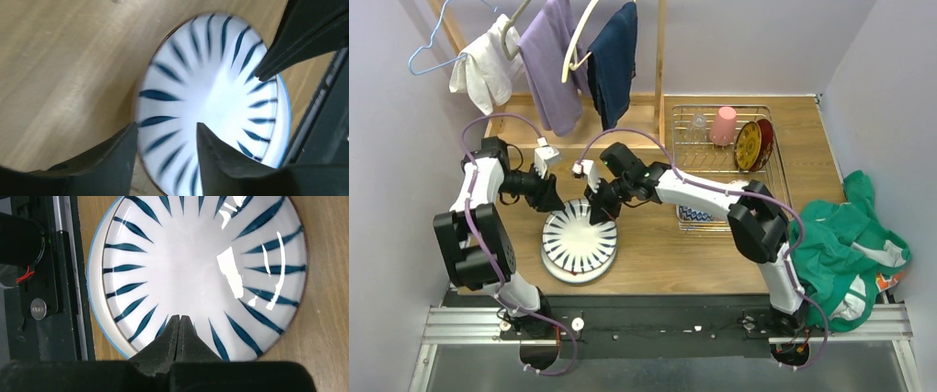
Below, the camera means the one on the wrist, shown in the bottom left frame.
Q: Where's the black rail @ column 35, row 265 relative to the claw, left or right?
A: left
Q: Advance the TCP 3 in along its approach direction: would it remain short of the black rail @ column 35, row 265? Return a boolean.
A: true
